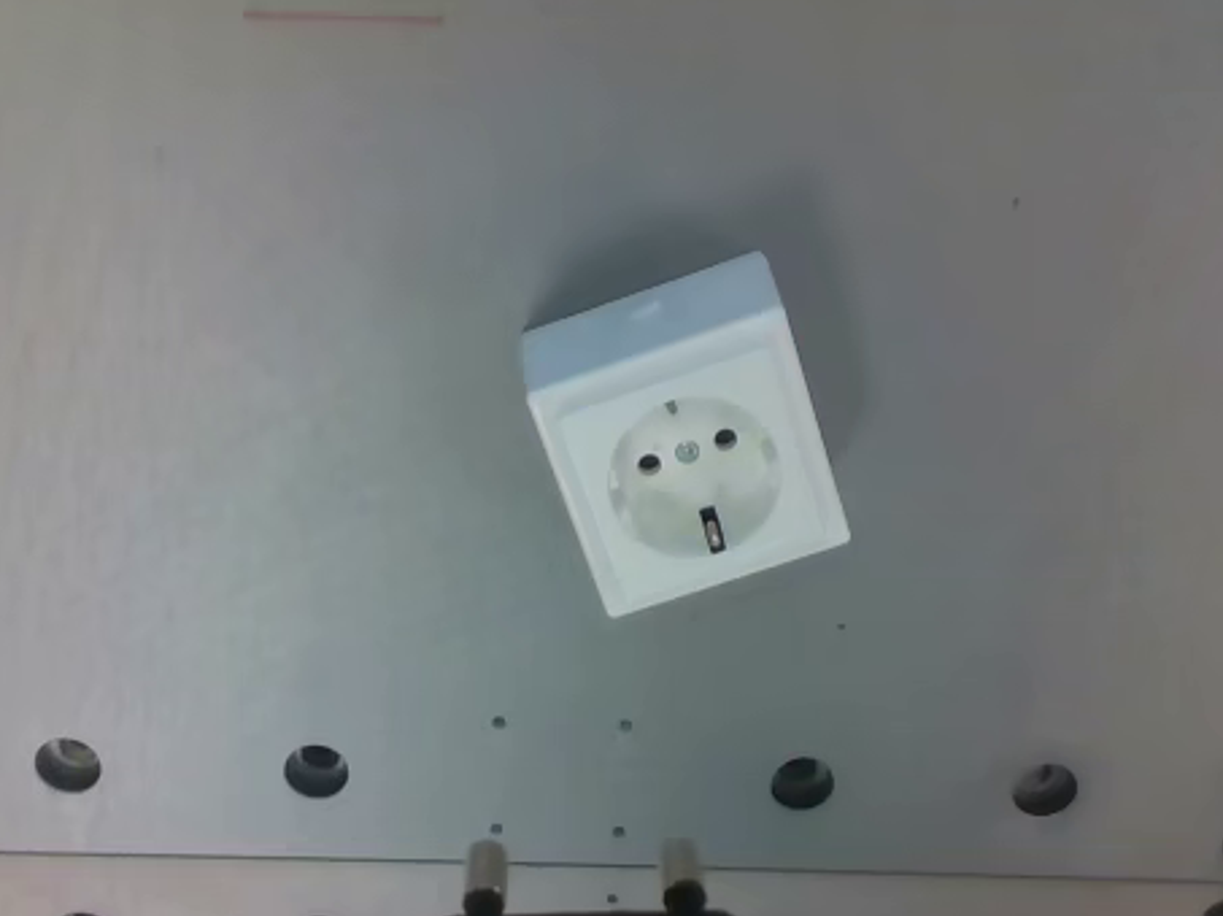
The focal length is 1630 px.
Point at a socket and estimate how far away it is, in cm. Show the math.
Pixel: (668, 393)
Endpoints: (636, 295), (731, 580)
Size in the image = √((731 - 636)² + (580 - 295)²) = 300 px
Real size ≈ 7.3 cm
Distance from the camera = focal length × real size / size in the image = 1630 × 7.3 / 300 = 39.7 cm
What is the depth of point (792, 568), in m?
0.440
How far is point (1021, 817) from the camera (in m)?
0.479
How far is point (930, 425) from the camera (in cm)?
42.2
